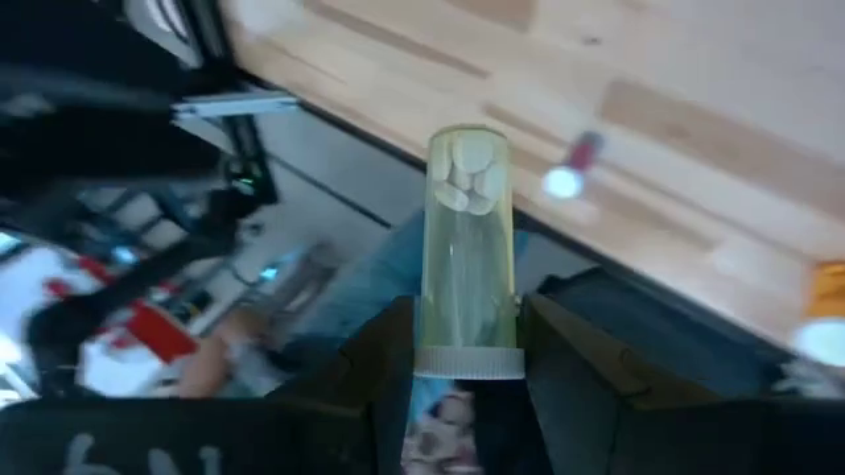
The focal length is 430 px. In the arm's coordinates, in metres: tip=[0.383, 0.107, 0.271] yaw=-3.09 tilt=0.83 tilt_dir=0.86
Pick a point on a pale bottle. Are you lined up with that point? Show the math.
Pale bottle: at (465, 244)
Going straight down, the gripper lands at: (468, 312)
Error right in the image ≈ -0.007 m
Error up in the image ≈ 0.013 m
Image right, in the arm's axes = (cos(yaw), sin(yaw)) = (cos(-3.09), sin(-3.09)) = (-0.999, -0.052)
Image up, in the arm's axes = (-sin(yaw), cos(yaw)) = (0.052, -0.999)
Move = error right × image right + error up × image up = -0.007 × (-0.999, -0.052) + 0.013 × (0.052, -0.999) = (0.008, -0.013) m
Target = tip + move = (0.383, 0.107) + (0.008, -0.013) = (0.391, 0.094) m
Distance to move = √(0.008² + (-0.013)²) = 0.015 m
Lined up (within 0.02 m)? 0.015 < 0.02, so yes
